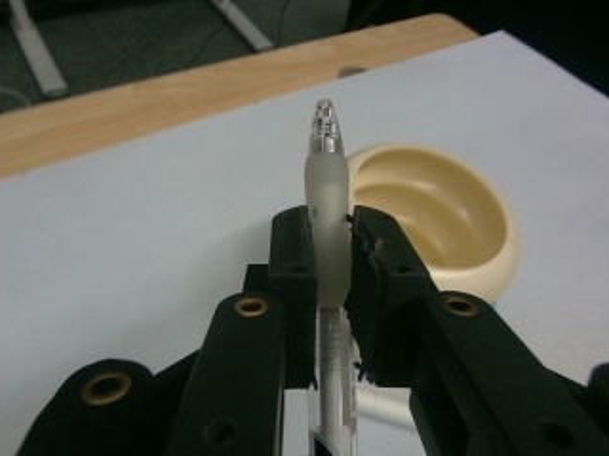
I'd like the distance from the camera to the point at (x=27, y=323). roughly 22.7 centimeters
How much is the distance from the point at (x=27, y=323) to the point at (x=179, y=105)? roughly 24.2 centimeters
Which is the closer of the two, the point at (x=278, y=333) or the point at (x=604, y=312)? the point at (x=278, y=333)
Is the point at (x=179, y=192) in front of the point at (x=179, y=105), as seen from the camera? yes
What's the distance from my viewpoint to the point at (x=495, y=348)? roughly 6.1 centimeters
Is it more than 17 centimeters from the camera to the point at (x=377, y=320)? no
